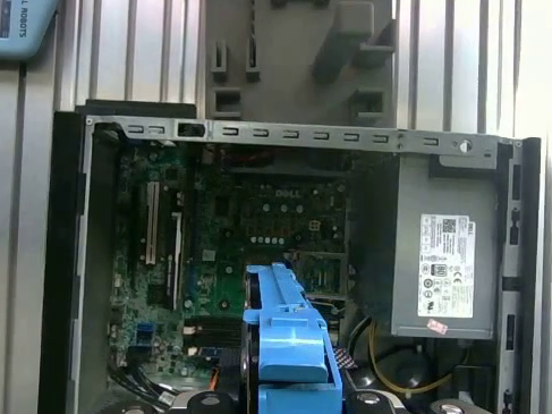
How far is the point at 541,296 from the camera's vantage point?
1.718ft

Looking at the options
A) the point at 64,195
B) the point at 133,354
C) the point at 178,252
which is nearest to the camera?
the point at 64,195

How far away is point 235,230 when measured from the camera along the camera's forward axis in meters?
0.478

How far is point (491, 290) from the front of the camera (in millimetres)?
351

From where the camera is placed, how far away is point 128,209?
0.470 metres

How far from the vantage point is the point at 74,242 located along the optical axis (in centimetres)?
31.9

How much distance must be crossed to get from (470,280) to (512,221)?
0.054 m

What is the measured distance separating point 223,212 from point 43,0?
0.957ft

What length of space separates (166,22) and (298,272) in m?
0.314

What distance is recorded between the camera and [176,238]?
1.327ft

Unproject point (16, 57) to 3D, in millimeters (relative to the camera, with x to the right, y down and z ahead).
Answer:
(-274, -158, 454)

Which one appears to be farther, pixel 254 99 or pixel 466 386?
pixel 254 99

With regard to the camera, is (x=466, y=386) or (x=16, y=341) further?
(x=16, y=341)

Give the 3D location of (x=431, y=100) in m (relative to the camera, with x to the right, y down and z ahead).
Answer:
(0.175, -0.121, 0.514)

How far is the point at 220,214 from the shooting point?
0.478 m

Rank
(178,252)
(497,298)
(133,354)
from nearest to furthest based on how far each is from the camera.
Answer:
(497,298), (178,252), (133,354)

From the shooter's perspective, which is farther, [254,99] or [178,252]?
[254,99]

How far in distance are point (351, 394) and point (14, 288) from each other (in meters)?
0.477

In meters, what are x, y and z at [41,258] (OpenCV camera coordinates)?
(-0.259, 0.056, 0.483)

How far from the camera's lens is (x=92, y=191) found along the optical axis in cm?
33.4

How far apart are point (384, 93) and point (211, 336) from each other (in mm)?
307

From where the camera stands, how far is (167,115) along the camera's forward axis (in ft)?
1.129

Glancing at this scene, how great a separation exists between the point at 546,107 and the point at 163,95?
17.18 inches
